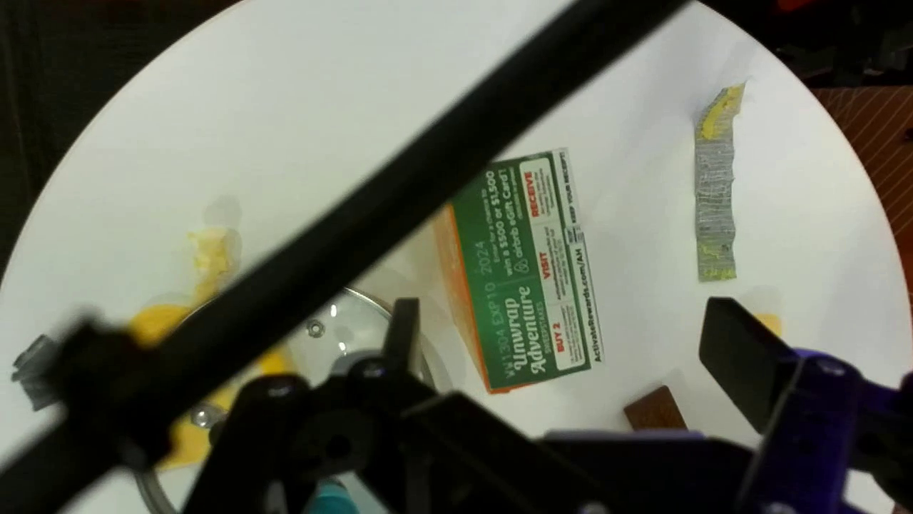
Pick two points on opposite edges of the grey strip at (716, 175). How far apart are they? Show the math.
Physical size: about 12.1 cm
Edges: (712, 281), (720, 90)
Size in pixels = sqrt((720 - 712)^2 + (281 - 90)^2) = 191 px
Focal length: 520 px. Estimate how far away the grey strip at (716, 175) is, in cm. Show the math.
Distance from the camera = focal length * physical size / size in pixels = 520 * 12.1 / 191 = 32.9 cm
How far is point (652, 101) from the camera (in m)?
0.329
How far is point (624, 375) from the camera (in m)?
0.350
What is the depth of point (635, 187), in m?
0.335
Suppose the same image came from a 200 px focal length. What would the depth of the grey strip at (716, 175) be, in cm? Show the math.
Distance from the camera = focal length * physical size / size in pixels = 200 * 12.1 / 191 = 12.7 cm
